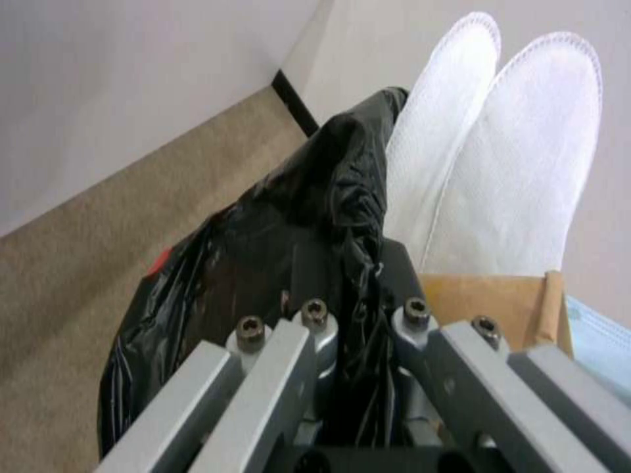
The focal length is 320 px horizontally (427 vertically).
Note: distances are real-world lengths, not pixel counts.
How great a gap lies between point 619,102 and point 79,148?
1.15 meters

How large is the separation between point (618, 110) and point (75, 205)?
119.0 centimetres

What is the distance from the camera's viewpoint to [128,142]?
51.6 cm

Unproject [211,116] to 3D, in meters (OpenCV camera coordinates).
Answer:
(-0.237, -0.209, 0.749)

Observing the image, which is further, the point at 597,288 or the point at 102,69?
the point at 597,288

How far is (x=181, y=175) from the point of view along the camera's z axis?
63.1 cm

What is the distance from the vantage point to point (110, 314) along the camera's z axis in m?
0.46

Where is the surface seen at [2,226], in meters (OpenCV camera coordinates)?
(-0.397, -0.008, 0.404)

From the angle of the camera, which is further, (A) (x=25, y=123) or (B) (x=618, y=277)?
(B) (x=618, y=277)

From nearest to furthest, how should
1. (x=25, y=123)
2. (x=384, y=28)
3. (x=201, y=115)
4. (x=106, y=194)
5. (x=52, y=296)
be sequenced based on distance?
(x=25, y=123)
(x=52, y=296)
(x=106, y=194)
(x=201, y=115)
(x=384, y=28)

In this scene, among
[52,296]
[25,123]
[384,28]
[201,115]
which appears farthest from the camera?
[384,28]

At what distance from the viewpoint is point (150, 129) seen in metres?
0.55

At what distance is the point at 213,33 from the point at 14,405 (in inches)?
18.16

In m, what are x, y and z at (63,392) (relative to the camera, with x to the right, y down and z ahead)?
(-0.313, 0.150, 0.395)

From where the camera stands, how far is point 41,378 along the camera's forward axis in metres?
0.39

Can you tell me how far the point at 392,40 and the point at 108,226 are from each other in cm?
78.2

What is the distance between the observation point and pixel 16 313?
1.281 feet

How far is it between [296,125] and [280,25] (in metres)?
0.28

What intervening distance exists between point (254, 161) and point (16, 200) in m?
0.47

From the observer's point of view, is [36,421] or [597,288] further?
[597,288]

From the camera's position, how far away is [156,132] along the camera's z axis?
57.3 cm

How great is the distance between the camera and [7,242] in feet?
1.37

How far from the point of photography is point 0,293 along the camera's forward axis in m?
0.39
